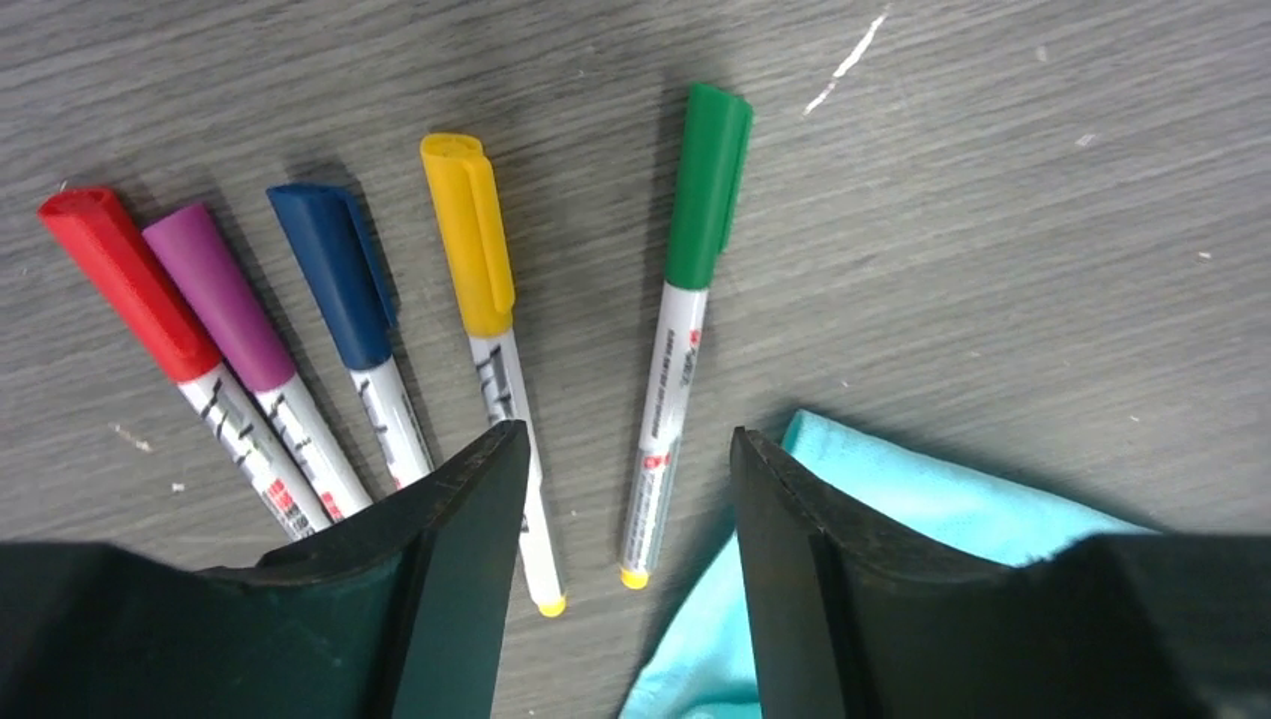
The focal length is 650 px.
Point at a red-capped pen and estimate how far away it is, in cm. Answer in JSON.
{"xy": [86, 217], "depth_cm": 11.9}
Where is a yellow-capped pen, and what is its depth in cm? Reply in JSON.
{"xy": [456, 165], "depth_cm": 12.1}
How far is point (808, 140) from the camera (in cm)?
13.7
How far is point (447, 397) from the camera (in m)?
0.16
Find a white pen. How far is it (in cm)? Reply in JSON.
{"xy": [315, 208], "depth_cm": 12.3}
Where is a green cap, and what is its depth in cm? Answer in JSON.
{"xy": [717, 123], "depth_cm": 12.3}
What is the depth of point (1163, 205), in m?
0.15
